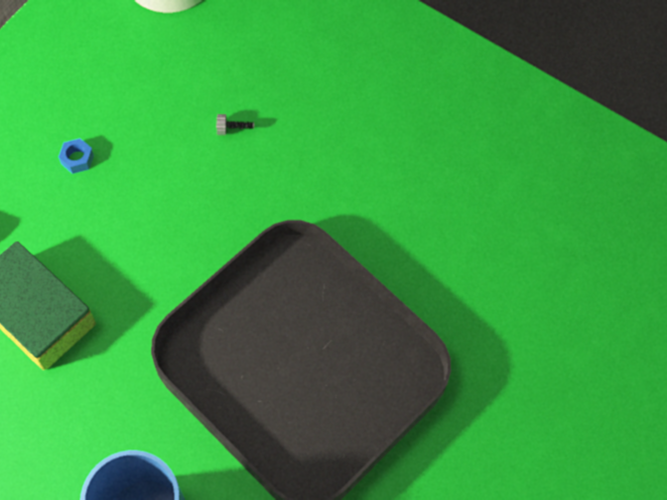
range to the spot at pixel <224, 377> ... 941 millimeters
the tray located at <301, 362> / the nut located at <71, 149> distance ... 286 millimeters
the bolt located at <226, 124> z distance from camera ... 1028 millimeters
the spot at pixel <236, 133> depth value ... 1038 millimeters
the tray located at <301, 362> camera distance ... 948 millimeters
